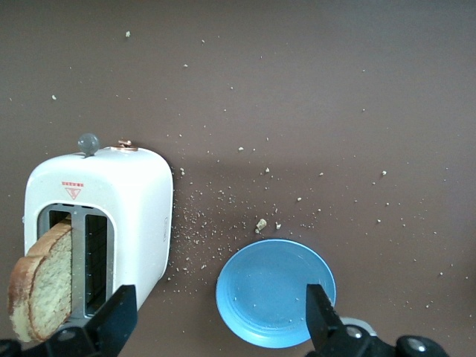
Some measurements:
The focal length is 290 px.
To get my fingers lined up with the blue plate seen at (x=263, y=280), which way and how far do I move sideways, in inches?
Just about 1.9 inches to the right.
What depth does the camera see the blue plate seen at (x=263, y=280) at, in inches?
Estimated at 19.2 inches.
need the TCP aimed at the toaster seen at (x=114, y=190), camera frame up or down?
That's a move up.
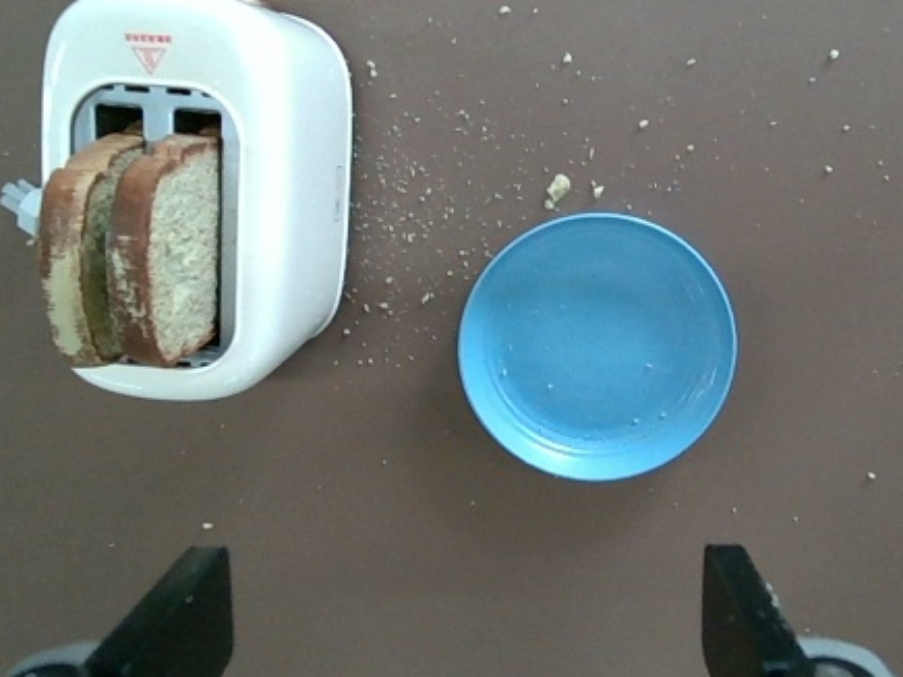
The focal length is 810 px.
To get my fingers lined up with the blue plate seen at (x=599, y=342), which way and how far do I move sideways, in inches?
Just about 2.7 inches to the right.
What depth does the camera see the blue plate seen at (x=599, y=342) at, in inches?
Estimated at 23.1 inches.
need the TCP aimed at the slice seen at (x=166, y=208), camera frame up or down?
That's a move up.
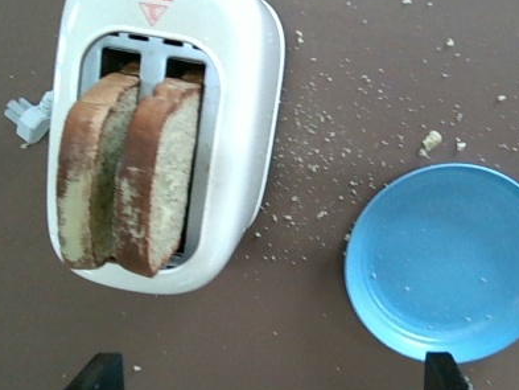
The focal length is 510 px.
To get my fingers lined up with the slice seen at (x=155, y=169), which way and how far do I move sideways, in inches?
Just about 2.6 inches to the left.
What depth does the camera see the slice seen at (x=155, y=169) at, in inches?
Estimated at 10.1 inches.
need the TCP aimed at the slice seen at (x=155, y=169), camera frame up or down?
That's a move up.
